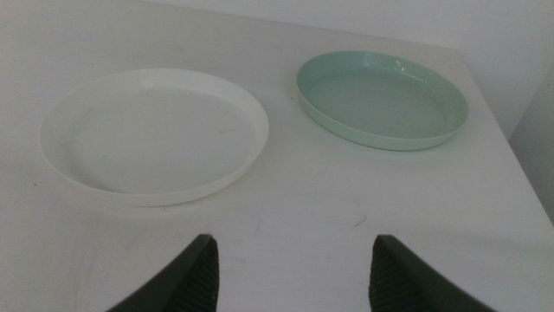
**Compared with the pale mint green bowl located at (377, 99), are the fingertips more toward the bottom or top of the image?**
Bottom.

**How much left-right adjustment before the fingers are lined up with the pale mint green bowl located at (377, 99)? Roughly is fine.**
11cm to the right.

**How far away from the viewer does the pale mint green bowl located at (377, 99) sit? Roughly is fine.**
45cm.

